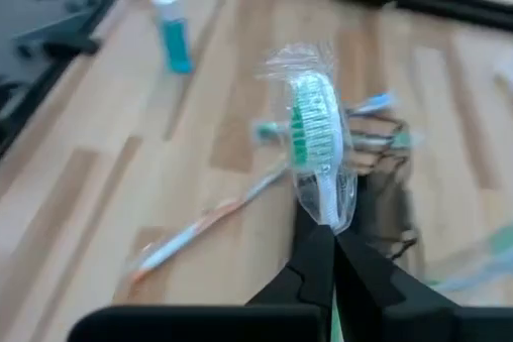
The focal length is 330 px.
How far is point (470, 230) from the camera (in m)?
0.355
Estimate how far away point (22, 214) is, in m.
0.281
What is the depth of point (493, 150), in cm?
42.9
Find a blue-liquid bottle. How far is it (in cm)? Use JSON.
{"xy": [178, 50], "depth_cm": 38.1}
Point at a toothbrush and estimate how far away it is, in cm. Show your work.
Location: (315, 125)
Endpoints: (291, 150), (342, 150)
Size in pixels = 342 - 291 = 51 px
True size ≈ 2.0 cm
Distance = focal length · true size / size in pixels = 330 · 2.0 / 51 = 12.9 cm
